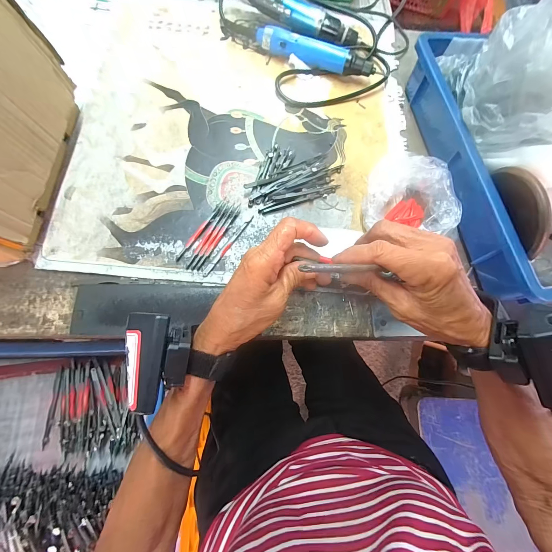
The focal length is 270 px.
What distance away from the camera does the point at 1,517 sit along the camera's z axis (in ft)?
0.881

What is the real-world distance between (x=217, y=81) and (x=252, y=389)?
52.4cm

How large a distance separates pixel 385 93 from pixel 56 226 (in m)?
0.551

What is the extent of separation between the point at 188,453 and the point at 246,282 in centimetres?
15.2

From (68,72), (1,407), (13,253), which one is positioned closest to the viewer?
(13,253)

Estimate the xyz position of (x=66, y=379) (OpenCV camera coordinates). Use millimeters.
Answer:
(-295, 147, 380)

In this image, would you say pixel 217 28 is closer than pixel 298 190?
No

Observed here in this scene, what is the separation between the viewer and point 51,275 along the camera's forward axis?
32.7 cm

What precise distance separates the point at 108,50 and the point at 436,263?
60.1 cm

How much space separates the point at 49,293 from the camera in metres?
0.321

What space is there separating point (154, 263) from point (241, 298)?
191 mm

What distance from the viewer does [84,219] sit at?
353 mm

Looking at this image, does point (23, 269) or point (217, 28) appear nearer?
point (23, 269)

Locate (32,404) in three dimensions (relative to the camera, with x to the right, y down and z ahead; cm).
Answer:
(-33.8, 17.9, 37.3)

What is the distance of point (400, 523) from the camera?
0.230 m

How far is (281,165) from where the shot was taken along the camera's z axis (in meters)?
0.402

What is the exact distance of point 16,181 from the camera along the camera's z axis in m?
0.295

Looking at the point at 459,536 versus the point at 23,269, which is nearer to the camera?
the point at 459,536

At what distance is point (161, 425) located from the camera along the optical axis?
0.214 meters

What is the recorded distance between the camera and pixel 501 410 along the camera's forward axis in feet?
0.752

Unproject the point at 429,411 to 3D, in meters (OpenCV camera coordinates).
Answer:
(0.455, 0.402, 0.798)

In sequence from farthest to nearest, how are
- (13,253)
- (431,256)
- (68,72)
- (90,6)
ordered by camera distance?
(90,6)
(68,72)
(13,253)
(431,256)
